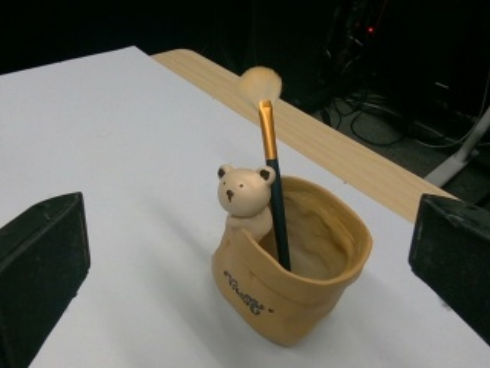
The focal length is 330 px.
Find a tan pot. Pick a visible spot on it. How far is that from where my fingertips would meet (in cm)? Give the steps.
Where the fingertips would meet: pixel (246, 202), depth ~ 11.2 cm
Tan pot: pixel (282, 301), depth ~ 17.2 cm
Ahead = object depth - fingertip depth = 17.2 - 11.2 = 6.0 cm
Right of the fingertips ~ 2.3 cm
Down from the fingertips ~ 5.4 cm
Total distance = sqrt(ahead**2 + right**2 + down**2) = sqrt(6.0**2 + 2.3**2 + 5.4**2) = 8.4 cm
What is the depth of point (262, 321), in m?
0.19
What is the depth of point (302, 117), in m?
0.44
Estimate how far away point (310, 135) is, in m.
0.41
